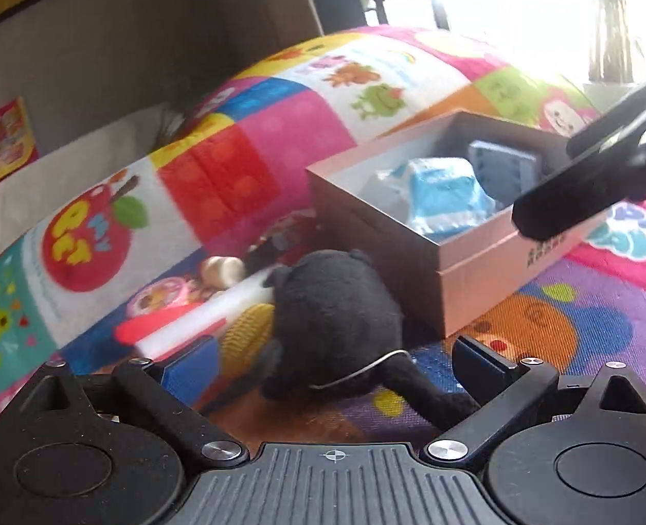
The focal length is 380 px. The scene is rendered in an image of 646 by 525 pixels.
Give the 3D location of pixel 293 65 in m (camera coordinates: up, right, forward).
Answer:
(0.284, -0.044, 0.503)

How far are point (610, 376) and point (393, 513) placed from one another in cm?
7.1

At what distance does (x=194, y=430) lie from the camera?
6.9 centimetres

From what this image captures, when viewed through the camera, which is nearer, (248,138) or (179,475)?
(179,475)

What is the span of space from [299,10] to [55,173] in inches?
28.13

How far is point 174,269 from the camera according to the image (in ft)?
1.219

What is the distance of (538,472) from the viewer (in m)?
0.051

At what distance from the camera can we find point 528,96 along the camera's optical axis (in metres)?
0.458

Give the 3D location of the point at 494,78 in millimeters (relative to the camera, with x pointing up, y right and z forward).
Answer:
(262, 245, 465)

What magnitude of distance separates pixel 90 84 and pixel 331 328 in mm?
1160

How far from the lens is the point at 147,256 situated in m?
0.365

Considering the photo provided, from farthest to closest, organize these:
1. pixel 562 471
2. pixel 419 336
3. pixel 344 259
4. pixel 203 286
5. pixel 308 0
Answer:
pixel 308 0, pixel 203 286, pixel 419 336, pixel 344 259, pixel 562 471

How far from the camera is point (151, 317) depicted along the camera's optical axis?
0.847ft

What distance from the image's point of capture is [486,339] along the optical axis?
0.218m

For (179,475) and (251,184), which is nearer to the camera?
(179,475)

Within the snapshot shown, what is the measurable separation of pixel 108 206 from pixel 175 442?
371 millimetres

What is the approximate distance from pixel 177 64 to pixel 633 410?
4.124ft

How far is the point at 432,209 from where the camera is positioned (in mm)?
296

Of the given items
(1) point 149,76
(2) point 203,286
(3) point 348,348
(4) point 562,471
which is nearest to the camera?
(4) point 562,471

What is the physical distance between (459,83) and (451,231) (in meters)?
0.283

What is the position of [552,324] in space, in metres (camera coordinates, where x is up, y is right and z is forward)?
(-0.040, 0.143, 0.209)

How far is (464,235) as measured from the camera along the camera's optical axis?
201 mm

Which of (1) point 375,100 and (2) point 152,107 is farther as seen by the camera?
(2) point 152,107
